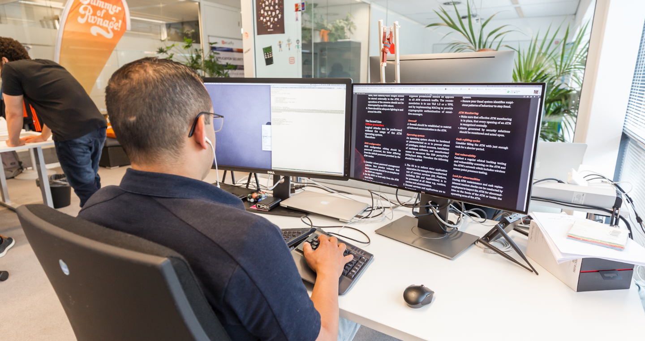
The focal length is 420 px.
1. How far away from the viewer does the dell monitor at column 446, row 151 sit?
111.1 cm
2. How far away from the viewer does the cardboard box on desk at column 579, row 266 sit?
94.3 cm
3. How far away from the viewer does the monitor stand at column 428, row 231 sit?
124.8 cm
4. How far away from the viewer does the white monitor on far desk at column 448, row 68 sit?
151.8 cm
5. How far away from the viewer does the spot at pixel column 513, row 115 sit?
101.1 cm
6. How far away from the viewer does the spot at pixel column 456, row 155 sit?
110.0 cm
